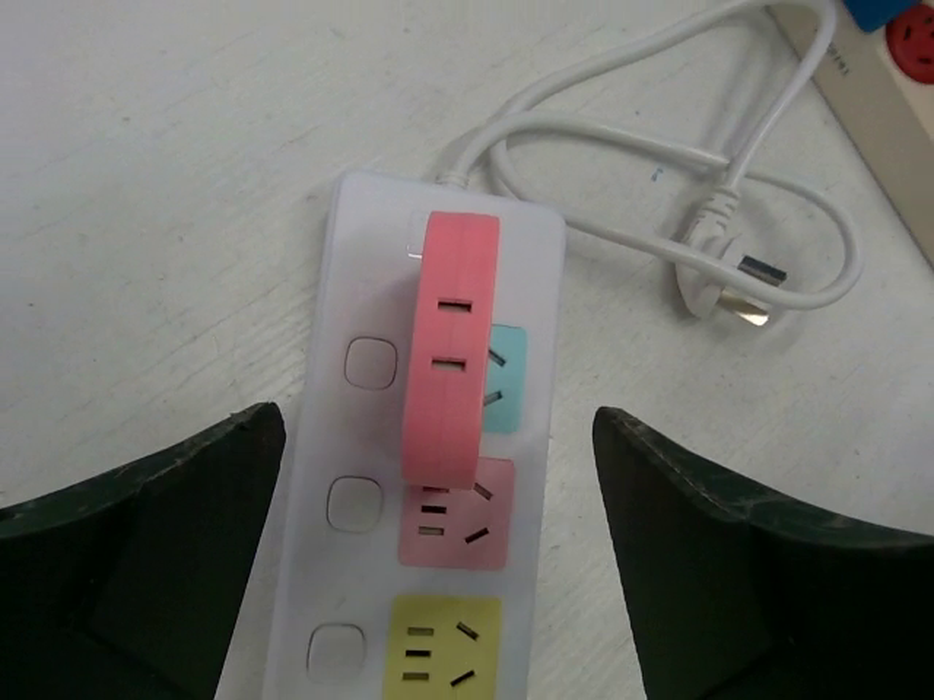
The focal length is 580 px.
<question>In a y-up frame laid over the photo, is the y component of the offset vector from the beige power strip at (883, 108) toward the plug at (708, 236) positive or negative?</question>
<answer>Negative</answer>
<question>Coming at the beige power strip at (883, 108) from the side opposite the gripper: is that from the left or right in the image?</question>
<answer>Right</answer>
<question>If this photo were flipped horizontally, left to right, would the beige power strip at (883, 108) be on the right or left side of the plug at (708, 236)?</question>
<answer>Left</answer>
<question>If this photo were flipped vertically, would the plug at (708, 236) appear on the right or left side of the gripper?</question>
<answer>Right</answer>
